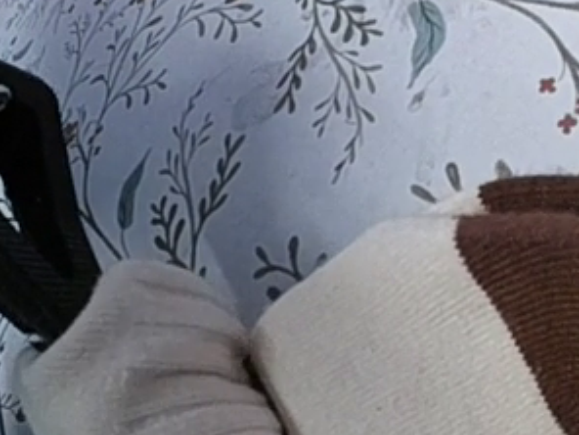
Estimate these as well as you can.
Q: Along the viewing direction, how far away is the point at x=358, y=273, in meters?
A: 0.107m.
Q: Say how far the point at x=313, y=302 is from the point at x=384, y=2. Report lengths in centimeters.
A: 9.2cm.
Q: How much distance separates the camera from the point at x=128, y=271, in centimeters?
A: 10.8cm.
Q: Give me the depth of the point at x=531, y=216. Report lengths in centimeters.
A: 9.3cm.
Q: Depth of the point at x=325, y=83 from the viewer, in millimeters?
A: 166mm.
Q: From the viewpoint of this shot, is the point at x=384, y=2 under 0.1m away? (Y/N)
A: N.
